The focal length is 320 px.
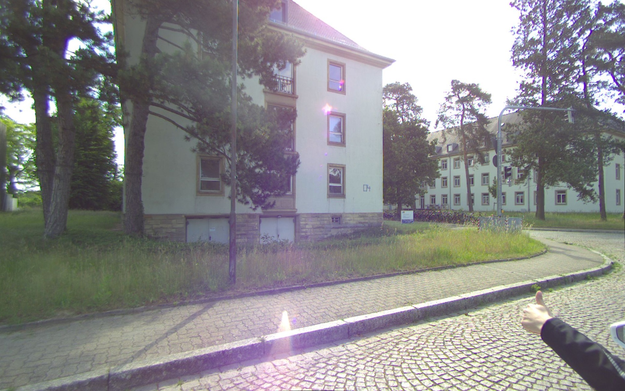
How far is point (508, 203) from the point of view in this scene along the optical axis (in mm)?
55046

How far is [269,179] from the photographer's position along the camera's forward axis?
11.3 meters

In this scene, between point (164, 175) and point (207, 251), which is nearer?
point (207, 251)

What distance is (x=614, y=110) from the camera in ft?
88.1

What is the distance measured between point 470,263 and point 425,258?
1080 mm

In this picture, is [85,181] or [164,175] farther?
[85,181]

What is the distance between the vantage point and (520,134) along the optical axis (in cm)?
2741

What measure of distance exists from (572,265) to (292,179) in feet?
48.8

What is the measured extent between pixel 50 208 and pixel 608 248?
20.2 meters

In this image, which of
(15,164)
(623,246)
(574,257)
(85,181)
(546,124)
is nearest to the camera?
(574,257)

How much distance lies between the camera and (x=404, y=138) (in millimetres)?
36298

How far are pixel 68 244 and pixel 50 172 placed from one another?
5138mm

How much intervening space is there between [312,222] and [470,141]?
41605 millimetres

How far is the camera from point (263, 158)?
13.7m

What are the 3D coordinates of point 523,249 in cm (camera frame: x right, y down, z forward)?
(647, 154, 993)

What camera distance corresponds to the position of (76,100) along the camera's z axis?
7.49 metres

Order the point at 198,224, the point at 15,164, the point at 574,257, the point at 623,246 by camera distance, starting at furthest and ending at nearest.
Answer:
the point at 15,164, the point at 198,224, the point at 623,246, the point at 574,257

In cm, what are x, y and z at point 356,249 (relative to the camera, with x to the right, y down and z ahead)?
(119, 142, 921)

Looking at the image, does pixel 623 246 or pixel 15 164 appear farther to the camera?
pixel 15 164

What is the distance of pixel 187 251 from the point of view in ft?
27.4

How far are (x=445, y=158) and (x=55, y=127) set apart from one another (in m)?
66.1

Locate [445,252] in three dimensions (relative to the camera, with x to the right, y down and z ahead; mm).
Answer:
(3370, 1346, 8288)

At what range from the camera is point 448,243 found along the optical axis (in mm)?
9165
